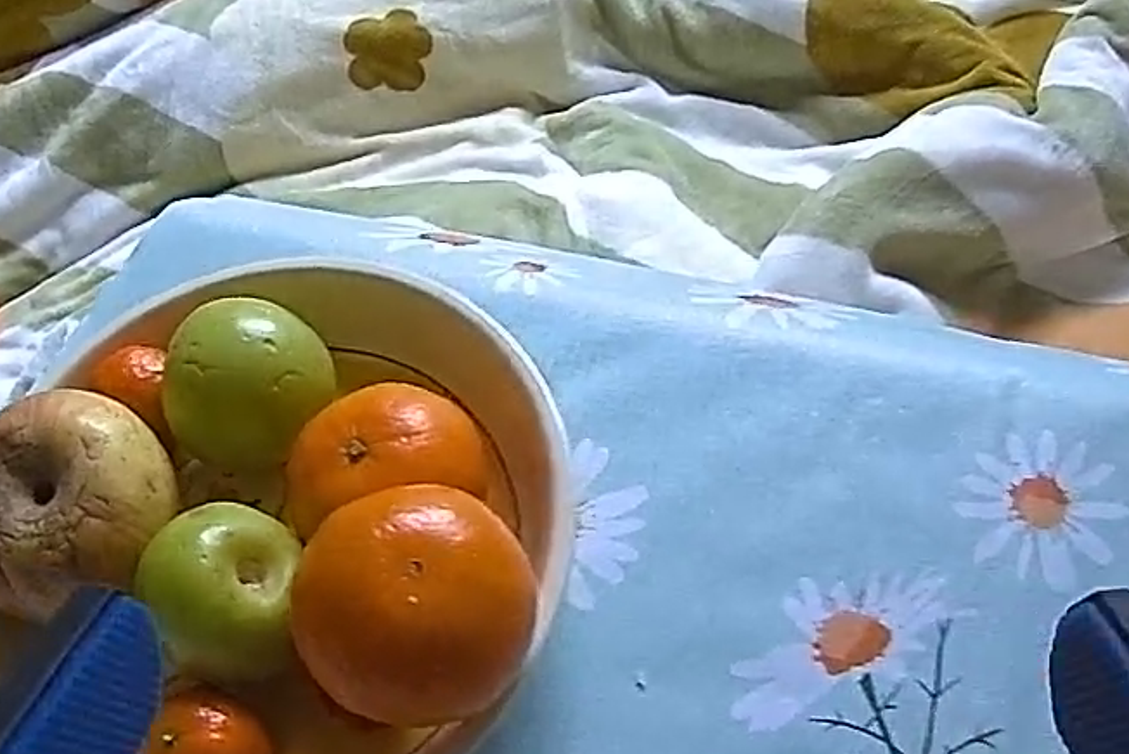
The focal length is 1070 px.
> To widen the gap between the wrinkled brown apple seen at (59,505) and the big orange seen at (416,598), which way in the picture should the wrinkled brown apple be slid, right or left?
left
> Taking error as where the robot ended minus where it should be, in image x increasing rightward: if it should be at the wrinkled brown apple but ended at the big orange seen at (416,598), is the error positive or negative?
positive
